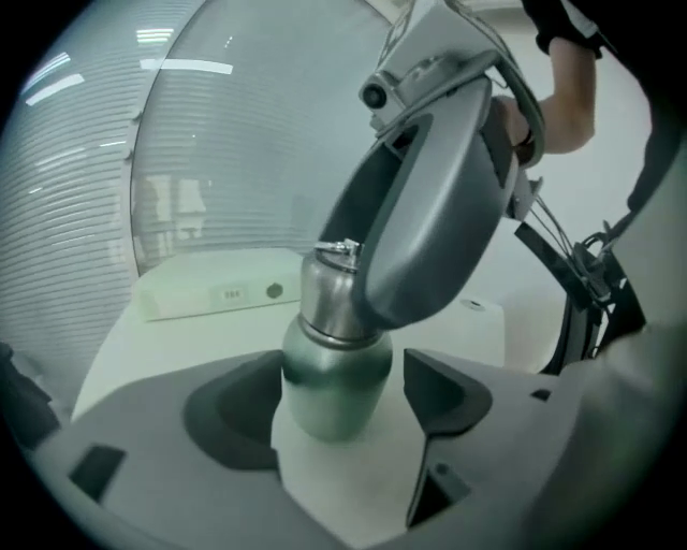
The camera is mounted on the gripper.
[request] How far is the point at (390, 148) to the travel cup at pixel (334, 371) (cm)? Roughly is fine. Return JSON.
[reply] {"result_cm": 15}
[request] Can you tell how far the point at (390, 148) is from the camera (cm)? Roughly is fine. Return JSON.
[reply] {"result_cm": 11}
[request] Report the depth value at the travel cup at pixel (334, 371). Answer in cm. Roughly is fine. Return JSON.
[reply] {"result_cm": 5}
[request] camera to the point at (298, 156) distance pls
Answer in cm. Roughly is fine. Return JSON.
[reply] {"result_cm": 45}
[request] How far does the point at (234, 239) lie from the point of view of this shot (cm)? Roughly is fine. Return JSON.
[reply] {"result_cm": 41}
